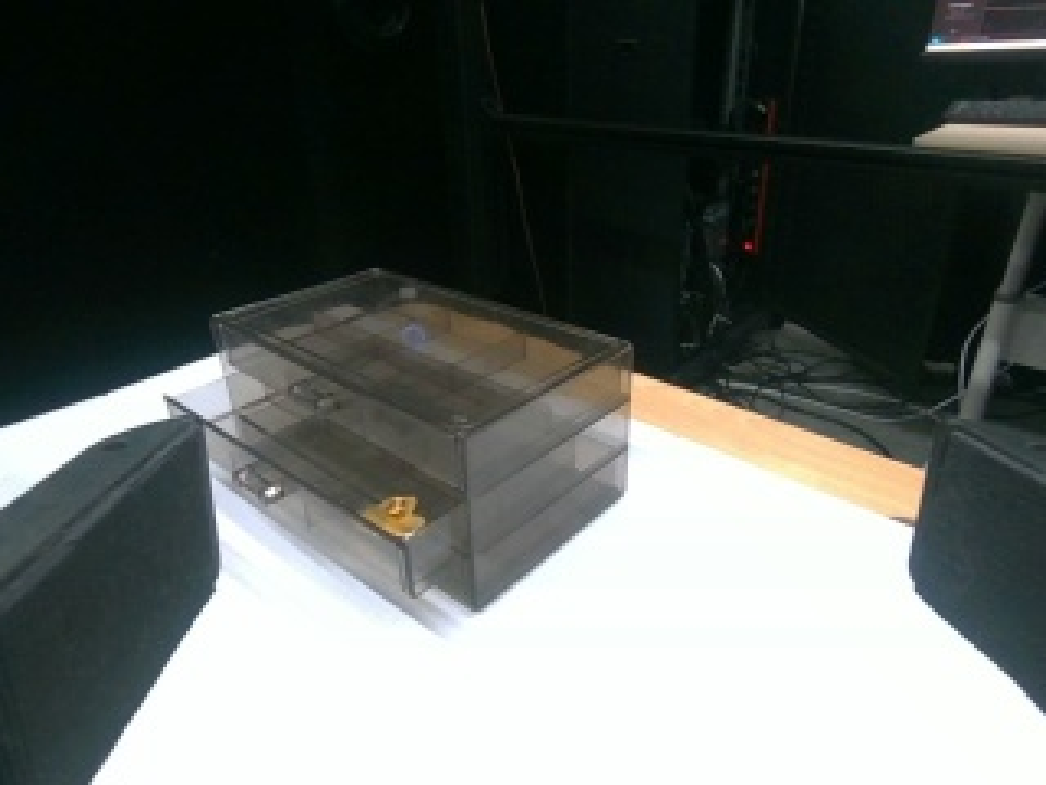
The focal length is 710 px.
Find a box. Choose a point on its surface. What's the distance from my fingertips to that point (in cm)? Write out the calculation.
Where the fingertips would meet: pixel (539, 433), depth ~ 11.2 cm
Box: pixel (423, 433), depth ~ 32.7 cm
Ahead = object depth - fingertip depth = 32.7 - 11.2 = 21.5 cm
Right of the fingertips ~ -3.6 cm
Down from the fingertips ~ 1.3 cm
Straight-line distance = sqrt(ahead**2 + right**2 + down**2) = sqrt(21.5**2 + (-3.6)**2 + 1.3**2) = 21.8 cm
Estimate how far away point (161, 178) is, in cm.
105.7
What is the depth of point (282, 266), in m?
1.247
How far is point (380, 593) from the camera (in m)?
0.375
